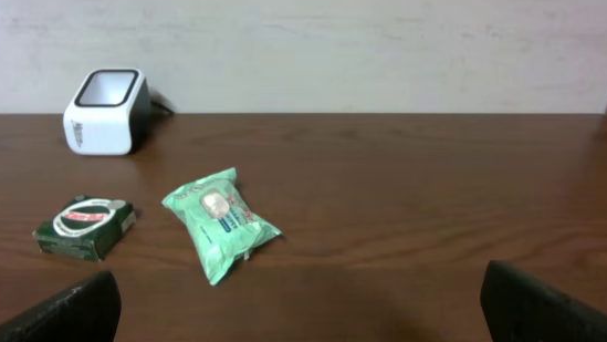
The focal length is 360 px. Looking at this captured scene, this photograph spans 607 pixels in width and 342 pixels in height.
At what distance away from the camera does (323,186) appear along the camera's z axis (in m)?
0.42

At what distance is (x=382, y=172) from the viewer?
45.6 centimetres

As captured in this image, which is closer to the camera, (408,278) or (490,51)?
(408,278)

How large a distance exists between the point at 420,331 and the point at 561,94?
0.56m

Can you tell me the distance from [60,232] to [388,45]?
497 millimetres

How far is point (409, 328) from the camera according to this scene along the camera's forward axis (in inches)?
10.58

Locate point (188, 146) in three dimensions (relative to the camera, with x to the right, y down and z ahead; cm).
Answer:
(-16.3, -3.5, 50.3)

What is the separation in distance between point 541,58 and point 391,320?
0.53 m

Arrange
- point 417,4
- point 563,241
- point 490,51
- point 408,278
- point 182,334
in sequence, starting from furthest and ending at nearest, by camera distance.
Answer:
point 490,51 → point 417,4 → point 563,241 → point 408,278 → point 182,334

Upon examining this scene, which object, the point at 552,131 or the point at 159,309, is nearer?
the point at 159,309

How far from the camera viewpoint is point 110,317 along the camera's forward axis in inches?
3.46

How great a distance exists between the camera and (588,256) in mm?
340

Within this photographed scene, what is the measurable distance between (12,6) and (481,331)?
70.6 centimetres

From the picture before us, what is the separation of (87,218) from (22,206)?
0.380 feet

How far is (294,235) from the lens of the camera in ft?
1.16

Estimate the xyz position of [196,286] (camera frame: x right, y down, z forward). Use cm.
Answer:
(-8.9, 9.6, 29.6)

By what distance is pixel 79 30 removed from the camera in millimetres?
528

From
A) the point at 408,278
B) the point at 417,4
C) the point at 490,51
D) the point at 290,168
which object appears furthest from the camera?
the point at 490,51

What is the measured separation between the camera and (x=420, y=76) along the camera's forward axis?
0.59 meters

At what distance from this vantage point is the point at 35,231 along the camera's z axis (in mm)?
315

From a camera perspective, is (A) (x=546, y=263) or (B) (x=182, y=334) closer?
(B) (x=182, y=334)

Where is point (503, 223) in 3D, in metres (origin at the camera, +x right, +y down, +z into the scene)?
(0.207, 0.054, 0.377)

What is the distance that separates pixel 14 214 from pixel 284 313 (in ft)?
1.02
